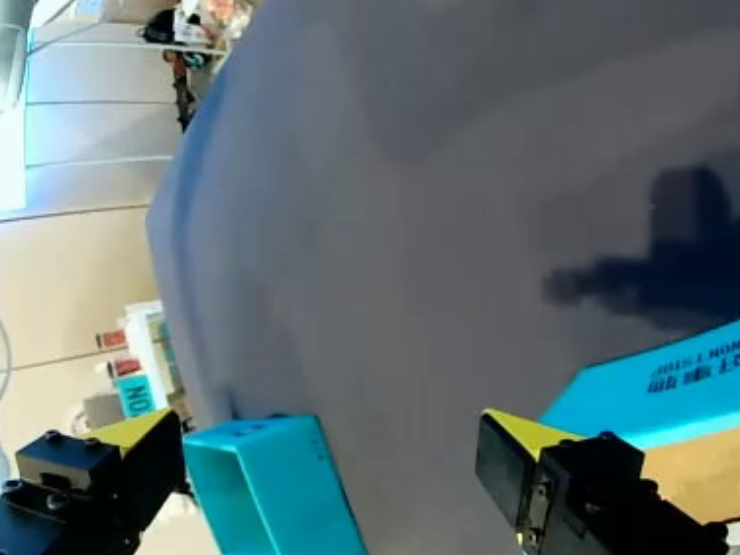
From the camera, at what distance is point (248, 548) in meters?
0.738

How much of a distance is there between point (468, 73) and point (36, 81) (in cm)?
284.4

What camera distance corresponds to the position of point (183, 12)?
81.87 inches

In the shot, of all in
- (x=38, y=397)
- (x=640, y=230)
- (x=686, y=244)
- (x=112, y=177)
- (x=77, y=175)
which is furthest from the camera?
(x=112, y=177)

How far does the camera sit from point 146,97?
2.377 metres

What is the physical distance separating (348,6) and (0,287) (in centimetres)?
227.4

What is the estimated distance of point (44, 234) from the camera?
5.762 feet

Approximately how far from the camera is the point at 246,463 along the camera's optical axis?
0.508 m

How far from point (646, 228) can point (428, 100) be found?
23.7 cm

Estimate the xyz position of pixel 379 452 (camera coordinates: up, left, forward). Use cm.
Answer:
(-23.0, -1.6, 51.4)

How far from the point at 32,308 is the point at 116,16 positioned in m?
2.219

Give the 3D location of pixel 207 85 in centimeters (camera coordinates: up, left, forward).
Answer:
(126.7, 105.2, 236.7)

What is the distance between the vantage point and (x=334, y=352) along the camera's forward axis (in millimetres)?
551

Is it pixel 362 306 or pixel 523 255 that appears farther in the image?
pixel 362 306

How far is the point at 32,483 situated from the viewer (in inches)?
2.25

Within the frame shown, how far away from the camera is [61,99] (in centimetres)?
192.8

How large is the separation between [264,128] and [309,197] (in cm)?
15.7

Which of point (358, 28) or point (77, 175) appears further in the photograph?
point (77, 175)

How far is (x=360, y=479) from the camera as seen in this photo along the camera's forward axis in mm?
555

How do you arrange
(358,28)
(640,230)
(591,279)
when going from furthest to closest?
(358,28) > (591,279) > (640,230)

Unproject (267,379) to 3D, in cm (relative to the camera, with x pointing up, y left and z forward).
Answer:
(-18.1, 17.7, 70.2)

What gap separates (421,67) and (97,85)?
2759 mm

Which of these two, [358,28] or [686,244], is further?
[358,28]
